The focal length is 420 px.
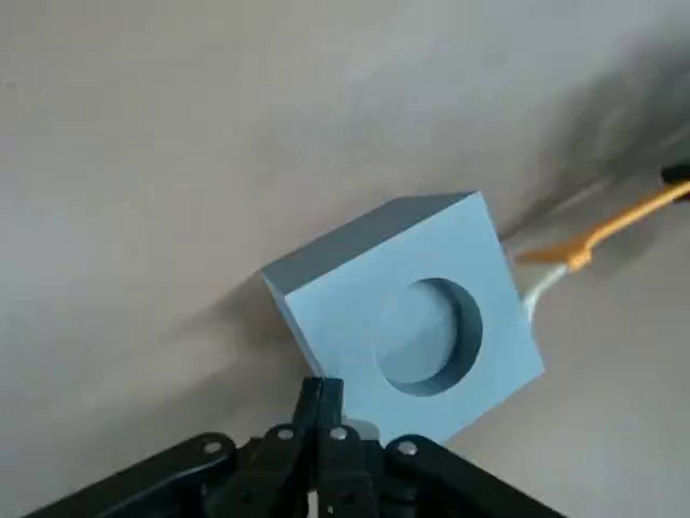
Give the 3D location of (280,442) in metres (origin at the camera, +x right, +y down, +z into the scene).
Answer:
(-0.017, 0.045, 0.105)

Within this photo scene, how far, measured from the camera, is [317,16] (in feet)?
0.699

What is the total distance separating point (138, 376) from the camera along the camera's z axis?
210 millimetres

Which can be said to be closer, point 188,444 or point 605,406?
point 188,444

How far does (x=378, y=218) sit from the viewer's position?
0.677 feet

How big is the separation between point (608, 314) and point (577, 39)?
0.187m

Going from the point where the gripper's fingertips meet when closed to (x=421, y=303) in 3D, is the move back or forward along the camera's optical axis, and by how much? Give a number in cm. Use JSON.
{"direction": "forward", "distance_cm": 2.3}

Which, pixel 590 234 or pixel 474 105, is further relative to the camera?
pixel 474 105

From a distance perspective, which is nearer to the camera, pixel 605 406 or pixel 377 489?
pixel 377 489

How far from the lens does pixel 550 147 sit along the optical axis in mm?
266

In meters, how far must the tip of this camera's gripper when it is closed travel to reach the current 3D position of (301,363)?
0.080

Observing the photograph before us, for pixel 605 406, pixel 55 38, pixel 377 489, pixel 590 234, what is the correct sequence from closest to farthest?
pixel 377 489, pixel 55 38, pixel 590 234, pixel 605 406

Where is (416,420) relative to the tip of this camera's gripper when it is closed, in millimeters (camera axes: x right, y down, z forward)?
(37, 13, 16)

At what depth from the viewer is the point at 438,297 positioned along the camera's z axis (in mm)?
182

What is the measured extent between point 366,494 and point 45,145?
200 millimetres

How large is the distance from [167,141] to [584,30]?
260mm

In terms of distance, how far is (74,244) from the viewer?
194 mm

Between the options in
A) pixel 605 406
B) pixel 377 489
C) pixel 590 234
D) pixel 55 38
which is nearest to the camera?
pixel 377 489

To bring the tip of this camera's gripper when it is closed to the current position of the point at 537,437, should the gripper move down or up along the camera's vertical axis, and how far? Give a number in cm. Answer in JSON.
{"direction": "down", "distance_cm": 7.1}

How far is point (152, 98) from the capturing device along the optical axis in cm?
19.6

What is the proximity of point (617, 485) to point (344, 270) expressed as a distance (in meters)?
0.320

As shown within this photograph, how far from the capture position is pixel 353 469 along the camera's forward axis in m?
0.089

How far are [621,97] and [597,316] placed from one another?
150 mm

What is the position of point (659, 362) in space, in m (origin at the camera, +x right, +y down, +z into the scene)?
(0.242, 0.075, 0.321)

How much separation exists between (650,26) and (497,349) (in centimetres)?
25.8

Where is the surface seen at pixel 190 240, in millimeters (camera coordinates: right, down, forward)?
(-78, -12, 209)

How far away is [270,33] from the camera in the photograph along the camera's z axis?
20.8 cm
